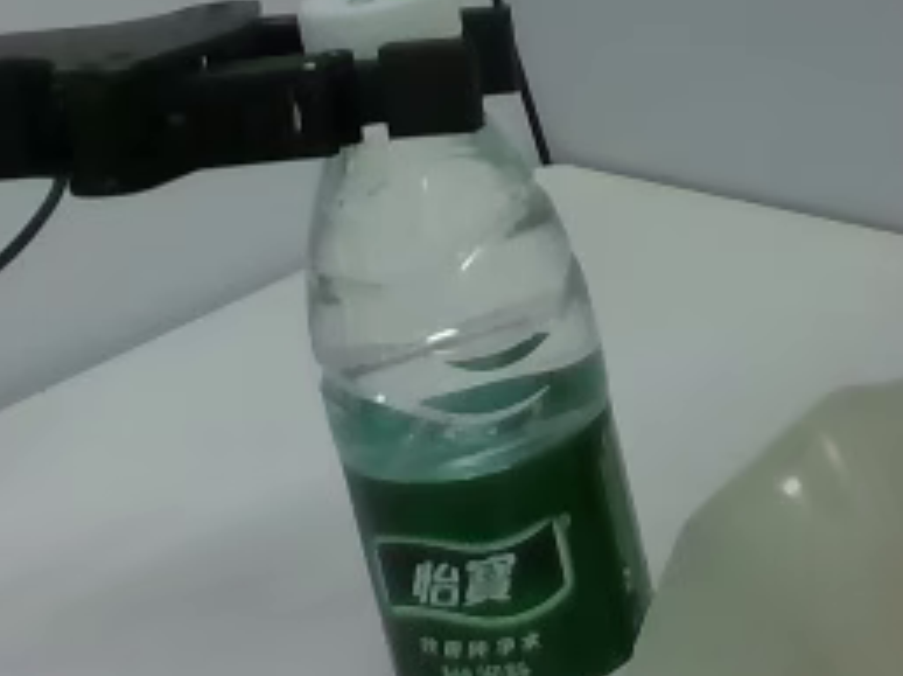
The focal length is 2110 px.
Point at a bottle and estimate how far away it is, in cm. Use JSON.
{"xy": [453, 323], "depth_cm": 43.3}
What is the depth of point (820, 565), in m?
0.465
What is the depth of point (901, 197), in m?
0.735
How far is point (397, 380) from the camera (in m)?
0.434
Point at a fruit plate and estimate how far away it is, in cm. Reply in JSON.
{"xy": [866, 597], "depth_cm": 46.5}
